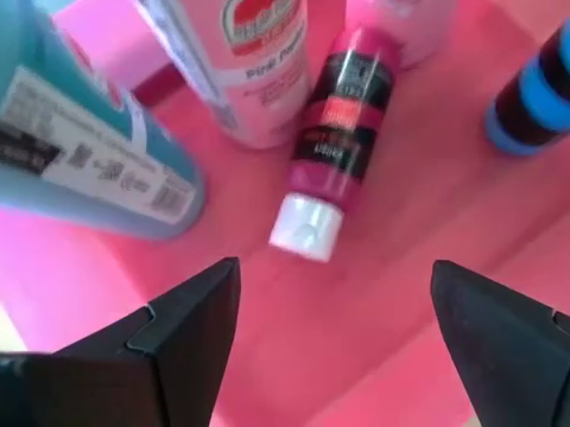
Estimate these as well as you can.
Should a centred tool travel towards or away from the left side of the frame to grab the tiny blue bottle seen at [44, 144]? towards
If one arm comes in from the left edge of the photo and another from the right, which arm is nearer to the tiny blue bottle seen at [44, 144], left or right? left
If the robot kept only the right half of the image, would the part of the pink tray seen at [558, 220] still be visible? yes
